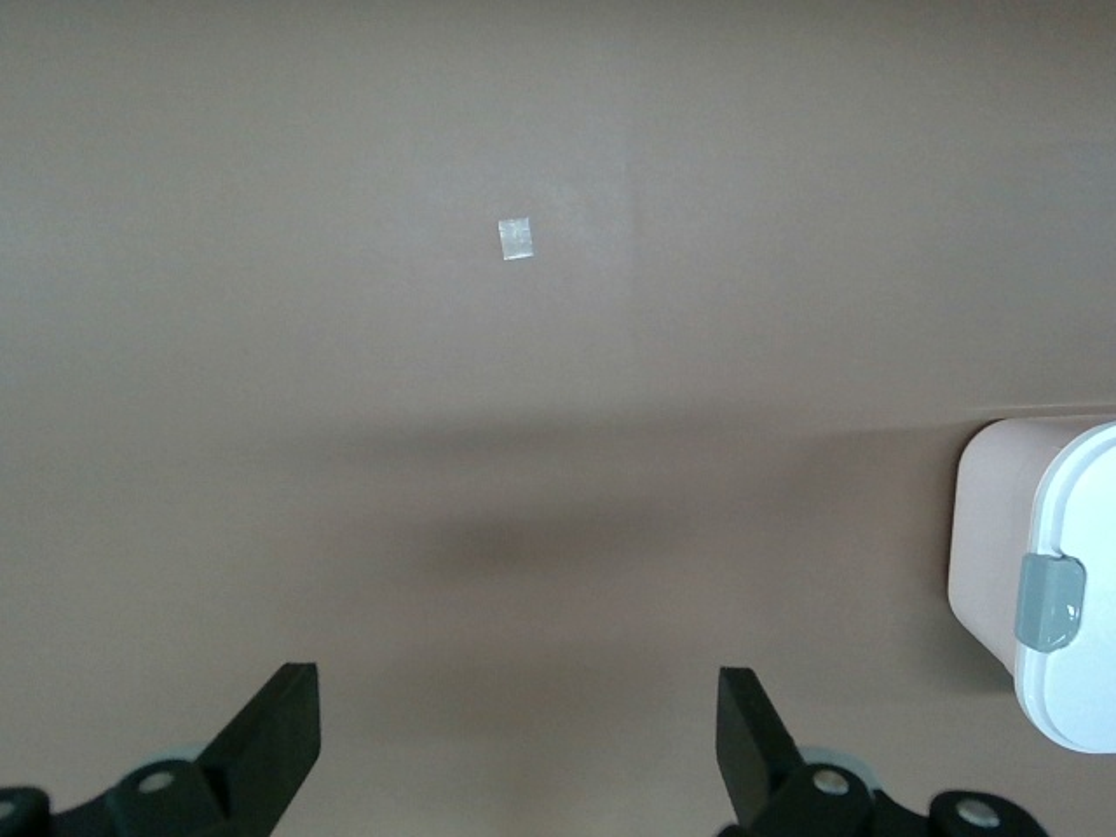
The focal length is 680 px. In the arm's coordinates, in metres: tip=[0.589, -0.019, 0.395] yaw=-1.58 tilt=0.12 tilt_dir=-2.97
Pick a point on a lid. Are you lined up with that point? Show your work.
Lid: pixel (1068, 583)
Going straight down, the gripper lands at: (539, 400)
Gap right in the picture: about 0.346 m
Gap up in the picture: about -0.106 m
Picture right, in the arm's axes = (cos(yaw), sin(yaw)) = (cos(-1.58), sin(-1.58)) = (-0.009, -1.000)
Picture up, in the arm's axes = (-sin(yaw), cos(yaw)) = (1.000, -0.009)
Move = gap right * picture right + gap up * picture up = 0.346 * (-0.009, -1.000) + (-0.106) * (1.000, -0.009) = (-0.109, -0.345) m
Goal = tip + move = (0.589, -0.019) + (-0.109, -0.345) = (0.480, -0.364) m
Distance to move = sqrt((-0.109)^2 + (-0.345)^2) = 0.362 m
Lined up (within 0.02 m)? 0.362 >= 0.02, so no
